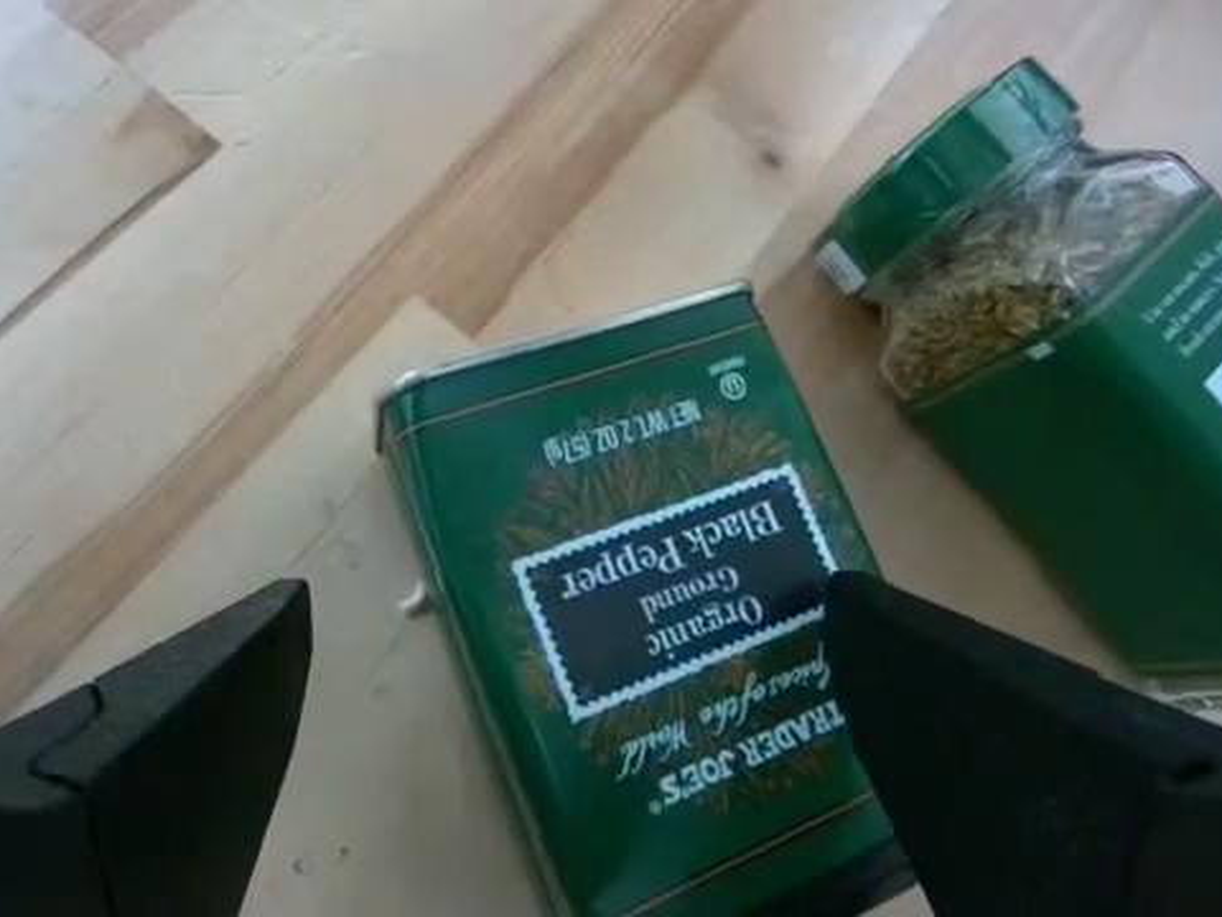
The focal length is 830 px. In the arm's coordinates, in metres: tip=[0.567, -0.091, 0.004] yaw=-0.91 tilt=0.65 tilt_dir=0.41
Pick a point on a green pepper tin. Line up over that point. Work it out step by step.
Green pepper tin: at (619, 492)
Where the gripper would land: (569, 610)
Error right in the image ≈ 0.006 m
Error up in the image ≈ 0.016 m
Image right, in the arm's axes = (cos(yaw), sin(yaw)) = (cos(-0.91), sin(-0.91)) = (0.614, -0.790)
Image up, in the arm's axes = (-sin(yaw), cos(yaw)) = (0.790, 0.614)
Move = error right · image right + error up · image up = 0.006 · (0.614, -0.790) + 0.016 · (0.790, 0.614) = (0.016, 0.005) m
Target = tip + move = (0.567, -0.091) + (0.016, 0.005) = (0.583, -0.086) m
Distance to move = √(0.016² + 0.005²) = 0.017 m
Lined up before moving (within 0.02 m)? 0.017 < 0.02, so yes
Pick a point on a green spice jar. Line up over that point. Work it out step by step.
Green spice jar: at (1088, 301)
Where the gripper would land: (569, 610)
Error right in the image ≈ 0.074 m
Error up in the image ≈ 0.044 m
Image right, in the arm's axes = (cos(yaw), sin(yaw)) = (cos(-0.91), sin(-0.91)) = (0.614, -0.790)
Image up, in the arm's axes = (-sin(yaw), cos(yaw)) = (0.790, 0.614)
Move = error right · image right + error up · image up = 0.074 · (0.614, -0.790) + 0.044 · (0.790, 0.614) = (0.080, -0.031) m
Target = tip + move = (0.567, -0.091) + (0.080, -0.031) = (0.647, -0.122) m
Distance to move = √(0.080² + (-0.031)²) = 0.086 m
Lined up before moving (within 0.02 m)? 0.086 ≥ 0.02, so no
